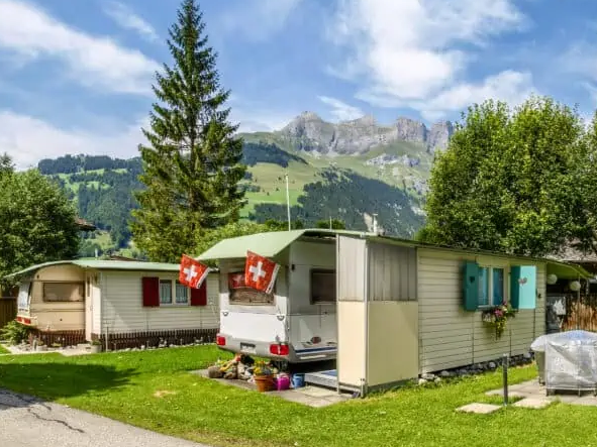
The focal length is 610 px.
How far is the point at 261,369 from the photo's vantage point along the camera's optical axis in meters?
12.9

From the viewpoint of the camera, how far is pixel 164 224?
38.2 m

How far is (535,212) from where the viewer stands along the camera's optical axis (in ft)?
88.3

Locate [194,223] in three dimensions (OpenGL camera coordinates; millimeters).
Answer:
(-6453, -2, -37518)

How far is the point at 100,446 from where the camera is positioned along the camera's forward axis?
27.2 ft

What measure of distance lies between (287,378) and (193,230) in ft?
84.0

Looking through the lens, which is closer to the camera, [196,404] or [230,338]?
[196,404]

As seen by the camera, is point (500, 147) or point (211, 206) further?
point (211, 206)

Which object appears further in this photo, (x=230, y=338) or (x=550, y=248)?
(x=550, y=248)

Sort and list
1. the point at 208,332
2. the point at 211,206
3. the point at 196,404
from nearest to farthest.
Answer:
the point at 196,404 → the point at 208,332 → the point at 211,206

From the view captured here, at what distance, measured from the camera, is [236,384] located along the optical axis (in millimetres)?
13292

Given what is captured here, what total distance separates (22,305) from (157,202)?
17234mm

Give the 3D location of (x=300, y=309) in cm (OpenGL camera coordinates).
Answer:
(4, -186, -1315)

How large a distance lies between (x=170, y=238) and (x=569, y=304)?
2293 cm

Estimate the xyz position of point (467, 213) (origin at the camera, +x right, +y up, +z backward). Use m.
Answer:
(7.89, 0.47, -28.77)

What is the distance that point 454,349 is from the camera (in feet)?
46.1

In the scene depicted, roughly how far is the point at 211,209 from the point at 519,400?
2894cm

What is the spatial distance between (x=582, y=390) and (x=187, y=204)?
101 ft

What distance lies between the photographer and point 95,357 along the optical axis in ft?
59.9

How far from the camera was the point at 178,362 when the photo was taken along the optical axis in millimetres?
16793

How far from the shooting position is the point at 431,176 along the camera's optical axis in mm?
33108

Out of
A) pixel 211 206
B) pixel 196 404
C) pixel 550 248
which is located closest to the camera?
pixel 196 404

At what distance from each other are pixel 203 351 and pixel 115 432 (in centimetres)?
1026
